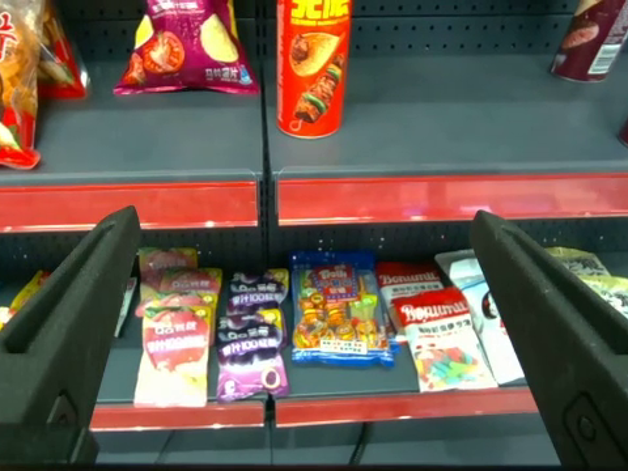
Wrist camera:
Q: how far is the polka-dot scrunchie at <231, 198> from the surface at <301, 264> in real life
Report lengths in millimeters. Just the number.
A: Not in view.
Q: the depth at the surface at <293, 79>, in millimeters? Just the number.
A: 396
